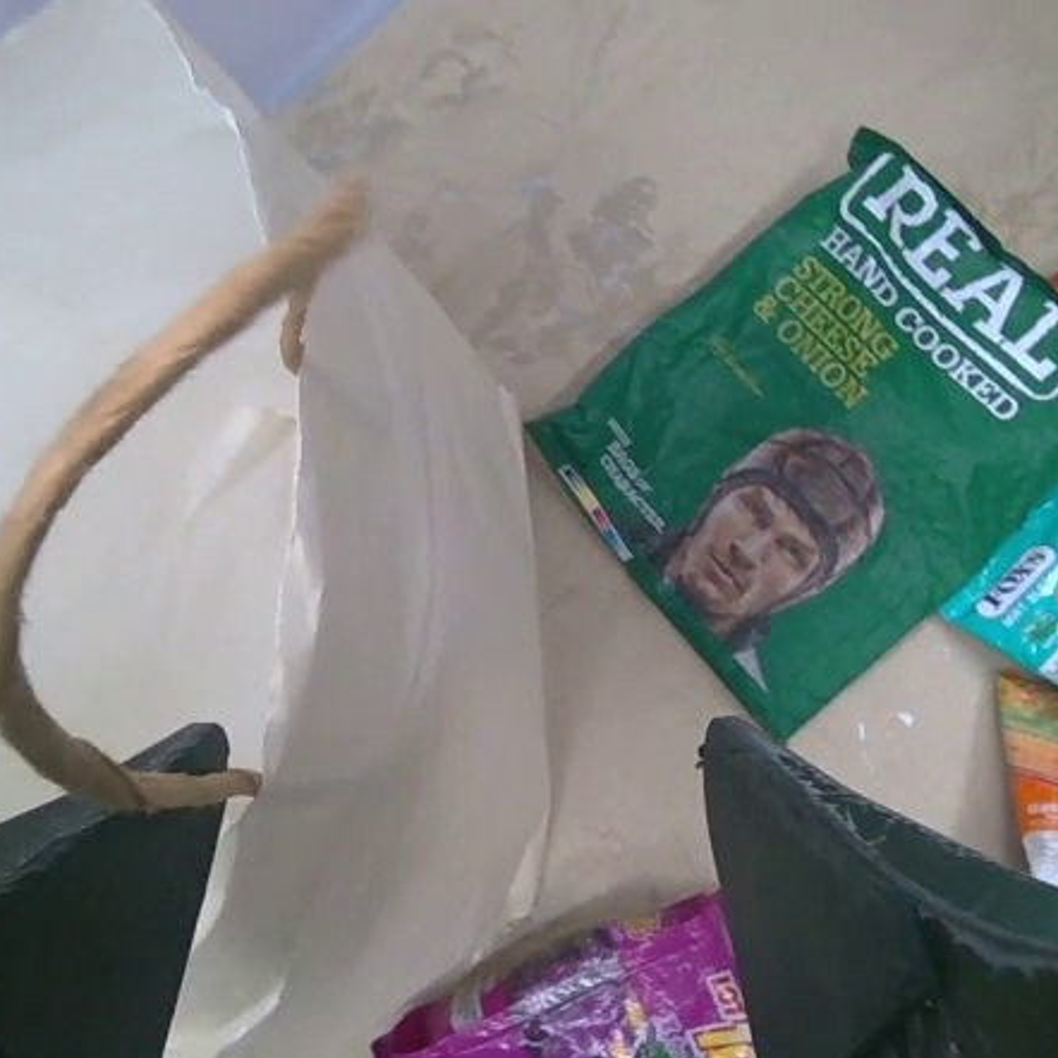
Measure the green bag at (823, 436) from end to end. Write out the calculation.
True span ≈ 23.0 cm
Opposite edges: (648, 592), (1018, 263)
Span in pixels = √((1018 − 648)² + (592 − 263)²) = 495 px
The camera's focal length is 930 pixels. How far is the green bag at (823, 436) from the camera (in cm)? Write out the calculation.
Depth = focal length × true span / span in pixels = 930 × 23.0 / 495 = 43.2 cm
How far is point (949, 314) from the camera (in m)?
0.435
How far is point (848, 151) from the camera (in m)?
0.498
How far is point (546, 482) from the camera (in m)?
0.479
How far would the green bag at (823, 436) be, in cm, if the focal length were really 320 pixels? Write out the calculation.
Depth = focal length × true span / span in pixels = 320 × 23.0 / 495 = 14.9 cm
